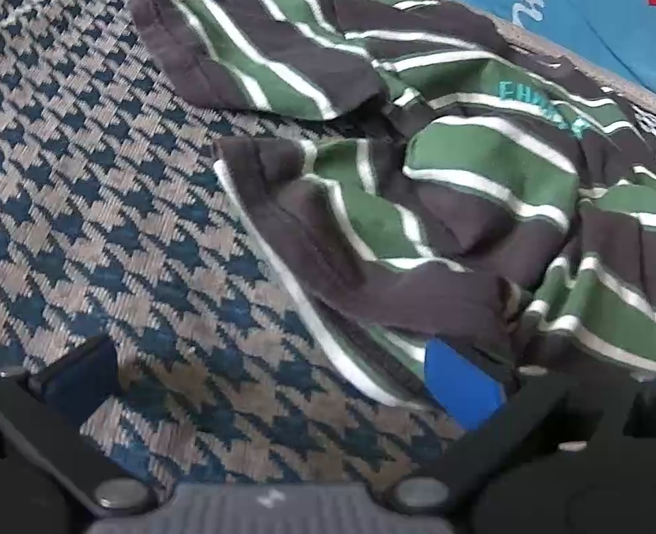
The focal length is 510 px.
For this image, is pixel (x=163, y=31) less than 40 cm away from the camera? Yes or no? yes
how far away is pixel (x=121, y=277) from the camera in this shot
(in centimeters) 17.7 cm
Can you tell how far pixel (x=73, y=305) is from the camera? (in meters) 0.164 m
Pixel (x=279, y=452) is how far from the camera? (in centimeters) 15.6 cm
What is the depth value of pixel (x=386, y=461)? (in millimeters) 164 mm
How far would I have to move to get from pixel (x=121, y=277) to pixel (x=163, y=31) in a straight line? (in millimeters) 176 mm
